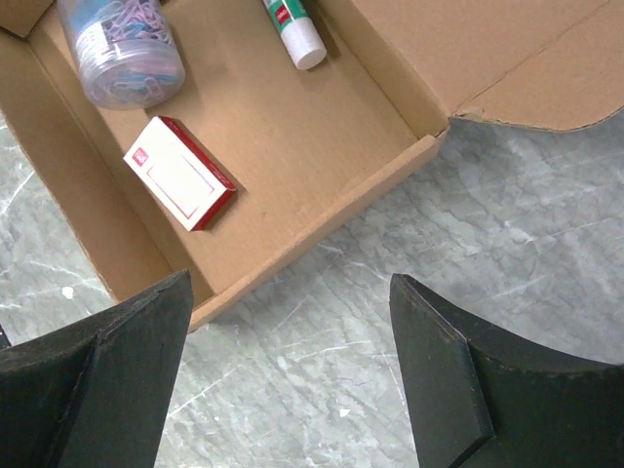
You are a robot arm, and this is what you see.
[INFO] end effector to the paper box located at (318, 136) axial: 128 mm
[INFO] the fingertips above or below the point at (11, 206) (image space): below
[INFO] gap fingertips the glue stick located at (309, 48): 148 mm
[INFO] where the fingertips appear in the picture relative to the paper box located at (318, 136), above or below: below
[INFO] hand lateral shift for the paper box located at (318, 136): right by 12 mm
